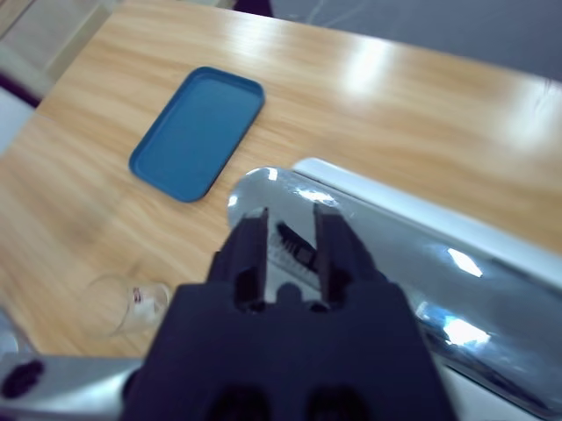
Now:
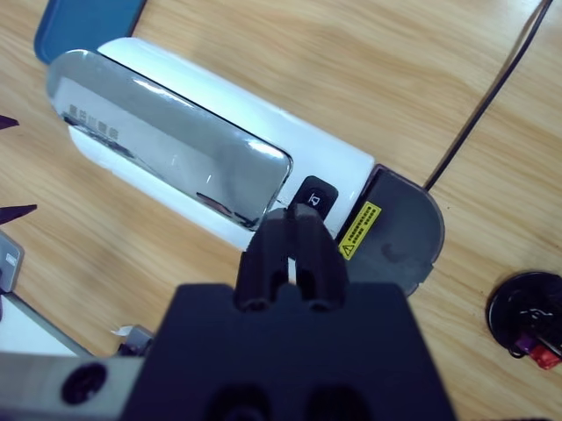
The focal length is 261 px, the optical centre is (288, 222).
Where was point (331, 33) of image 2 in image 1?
[430, 163]
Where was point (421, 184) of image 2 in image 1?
out of view
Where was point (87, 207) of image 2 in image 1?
[146, 327]
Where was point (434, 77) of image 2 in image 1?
[548, 202]
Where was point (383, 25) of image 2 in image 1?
[482, 157]
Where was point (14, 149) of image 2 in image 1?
[79, 256]
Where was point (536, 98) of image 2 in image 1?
out of view
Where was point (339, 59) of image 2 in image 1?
[442, 184]
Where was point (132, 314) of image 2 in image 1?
out of view
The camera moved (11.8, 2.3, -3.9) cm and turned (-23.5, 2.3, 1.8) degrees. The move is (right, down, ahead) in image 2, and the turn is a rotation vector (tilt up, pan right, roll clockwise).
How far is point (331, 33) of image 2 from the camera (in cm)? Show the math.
Match in image 1: (430, 163)
Lens distortion: small
With the camera's turn undone = (430, 163) rotated by (23.5, -2.3, -1.8) degrees = (440, 28)
Parallax in x = 440 - 331 = 109 px
Pixels from centre = 440 - 288 = 152 px
Depth = (focal length × move right - pixels from centre × move ahead) / parallax = (261 × 11.8 - 152 × (-3.9)) / 109 = (3079.8 - (-592.8)) / 109 = 3672.6 / 109 = 33.7 cm
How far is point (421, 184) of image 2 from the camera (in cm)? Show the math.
Match in image 1: out of view, so can't triangulate
Depth ≈ 33.7 cm
